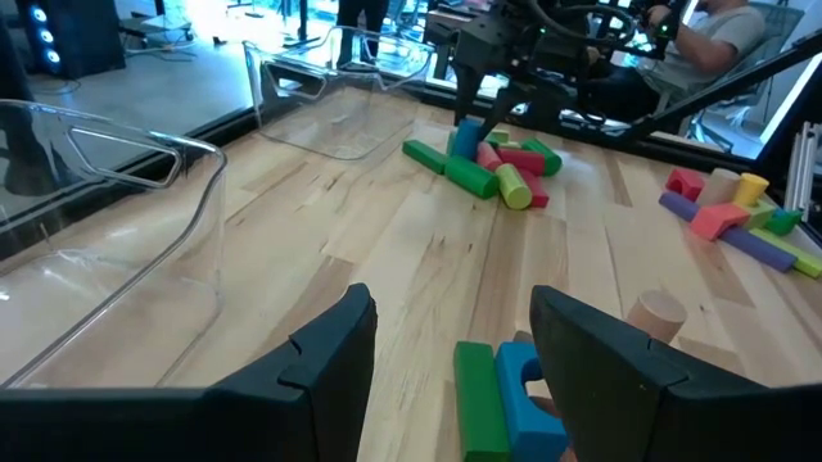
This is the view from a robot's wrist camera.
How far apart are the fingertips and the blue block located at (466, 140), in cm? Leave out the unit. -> 42.8
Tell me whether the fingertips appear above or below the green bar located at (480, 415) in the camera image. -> above
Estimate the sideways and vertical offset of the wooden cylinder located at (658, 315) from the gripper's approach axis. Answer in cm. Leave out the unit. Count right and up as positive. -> (14.3, -8.1)
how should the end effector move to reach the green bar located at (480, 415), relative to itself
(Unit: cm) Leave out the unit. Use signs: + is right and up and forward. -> (2.7, -12.0, 8.9)
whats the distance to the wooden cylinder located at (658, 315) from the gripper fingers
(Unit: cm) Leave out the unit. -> 21.1
